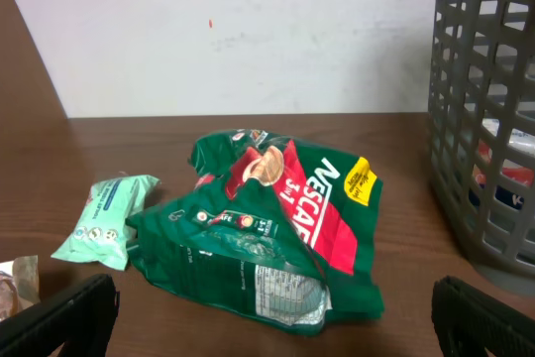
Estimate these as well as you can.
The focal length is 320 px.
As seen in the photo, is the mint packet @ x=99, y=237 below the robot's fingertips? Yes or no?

no

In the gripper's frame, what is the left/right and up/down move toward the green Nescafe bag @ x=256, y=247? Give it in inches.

0.5 inches left, 2.9 inches down

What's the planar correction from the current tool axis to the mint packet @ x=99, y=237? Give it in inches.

7.0 inches left, 4.9 inches down

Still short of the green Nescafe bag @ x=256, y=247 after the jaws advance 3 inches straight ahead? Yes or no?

yes

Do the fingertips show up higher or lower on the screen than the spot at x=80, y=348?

higher

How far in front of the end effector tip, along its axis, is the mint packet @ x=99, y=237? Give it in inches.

7.7 inches

